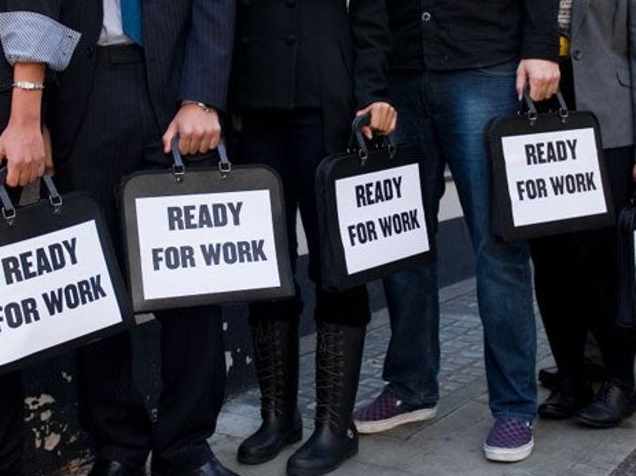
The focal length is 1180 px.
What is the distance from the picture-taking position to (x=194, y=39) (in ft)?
10.5

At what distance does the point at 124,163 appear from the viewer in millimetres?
3192

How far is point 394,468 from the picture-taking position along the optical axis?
3716 mm

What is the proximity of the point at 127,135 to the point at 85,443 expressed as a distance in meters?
1.09

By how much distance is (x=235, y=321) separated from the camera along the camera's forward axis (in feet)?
14.5

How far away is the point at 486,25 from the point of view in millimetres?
3599

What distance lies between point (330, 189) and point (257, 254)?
0.96 ft

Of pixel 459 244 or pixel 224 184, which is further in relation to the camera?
pixel 459 244

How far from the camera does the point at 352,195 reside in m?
3.38

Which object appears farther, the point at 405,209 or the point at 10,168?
the point at 405,209

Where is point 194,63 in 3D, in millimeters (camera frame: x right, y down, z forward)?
(-338, -477, 3193)

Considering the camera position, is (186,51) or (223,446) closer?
(186,51)

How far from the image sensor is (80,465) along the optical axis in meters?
3.69

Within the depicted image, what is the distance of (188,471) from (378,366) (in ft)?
5.37

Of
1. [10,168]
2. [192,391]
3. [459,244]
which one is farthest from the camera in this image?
[459,244]

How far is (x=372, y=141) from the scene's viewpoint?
141 inches

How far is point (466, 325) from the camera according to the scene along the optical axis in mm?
5697

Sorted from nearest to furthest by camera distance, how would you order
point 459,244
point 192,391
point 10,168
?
point 10,168
point 192,391
point 459,244

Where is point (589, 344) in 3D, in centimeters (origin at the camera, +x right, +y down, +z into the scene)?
(108, 42, 489)

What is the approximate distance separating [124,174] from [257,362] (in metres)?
0.89

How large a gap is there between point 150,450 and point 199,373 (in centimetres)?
29

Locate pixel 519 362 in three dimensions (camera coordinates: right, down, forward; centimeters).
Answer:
(62, 38, 381)

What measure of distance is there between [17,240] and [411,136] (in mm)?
1512
